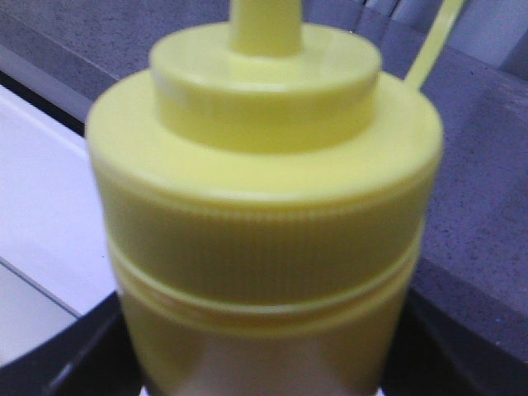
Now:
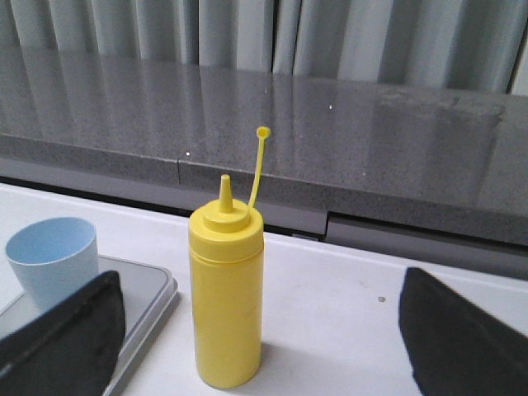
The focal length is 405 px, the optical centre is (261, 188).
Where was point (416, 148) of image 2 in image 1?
out of view
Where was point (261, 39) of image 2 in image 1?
out of view
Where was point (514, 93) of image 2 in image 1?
out of view
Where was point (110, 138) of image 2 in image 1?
[99, 34]
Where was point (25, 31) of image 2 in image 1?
out of view
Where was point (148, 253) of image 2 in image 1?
[91, 252]
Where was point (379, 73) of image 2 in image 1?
[508, 55]
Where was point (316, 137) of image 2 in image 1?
hidden
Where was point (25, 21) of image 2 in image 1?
out of view
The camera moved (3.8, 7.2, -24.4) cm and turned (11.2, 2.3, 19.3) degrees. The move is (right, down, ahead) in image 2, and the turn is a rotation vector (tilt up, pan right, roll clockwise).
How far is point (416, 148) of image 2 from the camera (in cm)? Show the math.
In image 1: out of view, so can't triangulate
Depth by eye ≈ 66.2 cm
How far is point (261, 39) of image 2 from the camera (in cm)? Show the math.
In image 1: out of view, so can't triangulate
Depth by eye ≈ 109.0 cm
